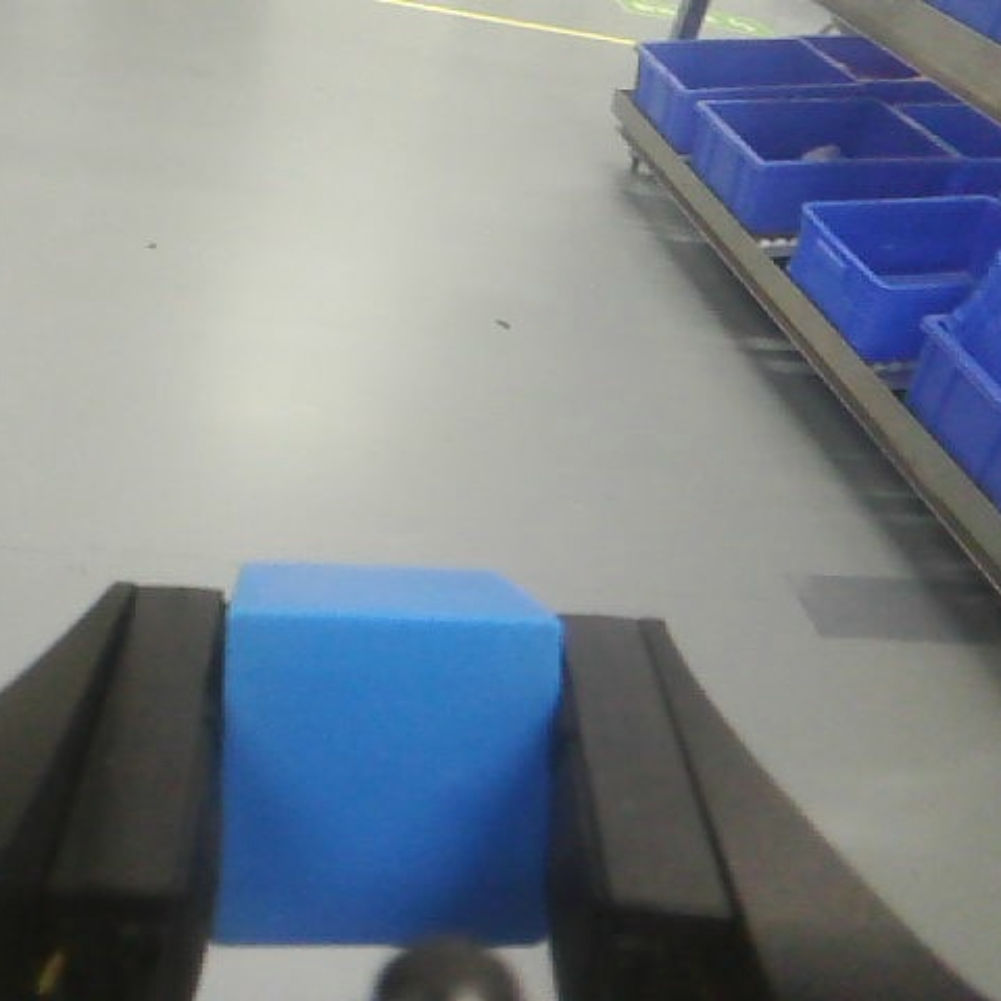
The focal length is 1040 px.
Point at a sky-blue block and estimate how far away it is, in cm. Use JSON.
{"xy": [393, 693], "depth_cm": 10.3}
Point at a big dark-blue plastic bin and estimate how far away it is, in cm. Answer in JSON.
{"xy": [768, 134], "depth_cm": 230.7}
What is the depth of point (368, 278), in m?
2.126
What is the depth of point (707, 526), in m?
1.696
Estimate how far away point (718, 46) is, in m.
2.496
